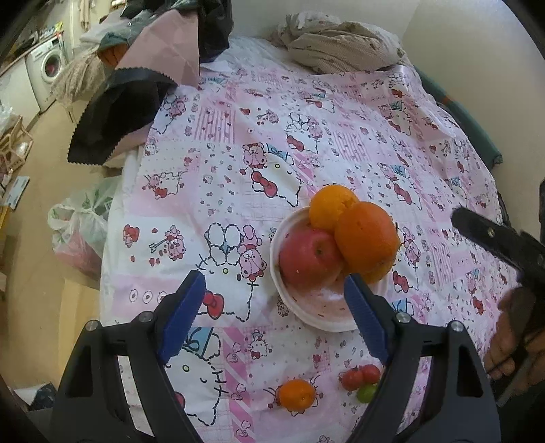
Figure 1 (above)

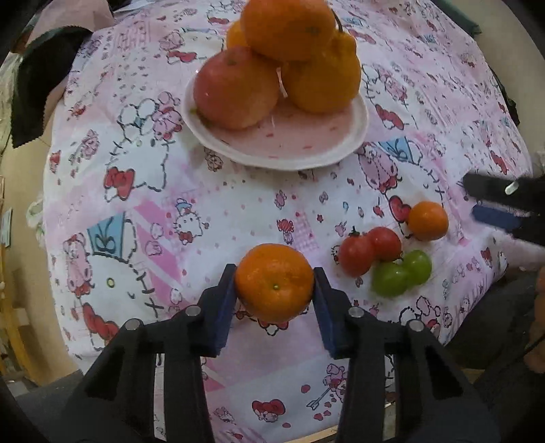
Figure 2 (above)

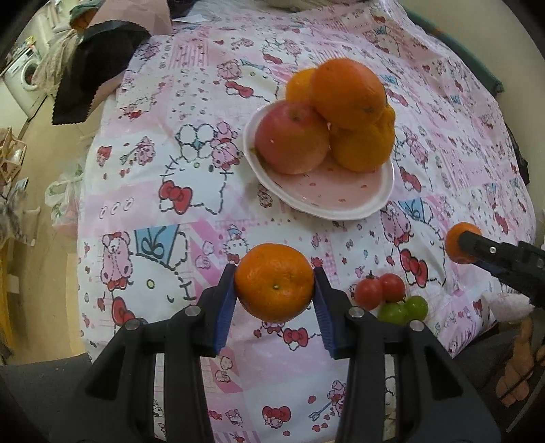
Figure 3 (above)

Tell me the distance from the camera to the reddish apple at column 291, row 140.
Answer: 19.1 cm.
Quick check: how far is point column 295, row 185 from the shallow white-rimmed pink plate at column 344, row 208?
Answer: 6.1 cm.
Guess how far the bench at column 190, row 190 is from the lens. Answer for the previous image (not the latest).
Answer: 17.1 cm.
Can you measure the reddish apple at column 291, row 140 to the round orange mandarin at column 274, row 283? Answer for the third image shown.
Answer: 14.3 cm.
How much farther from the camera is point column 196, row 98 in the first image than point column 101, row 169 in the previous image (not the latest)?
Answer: 23.9 cm.
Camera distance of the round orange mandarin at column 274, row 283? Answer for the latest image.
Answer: 9.7 cm.
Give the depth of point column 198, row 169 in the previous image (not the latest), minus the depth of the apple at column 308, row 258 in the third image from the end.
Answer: -6.3 cm.
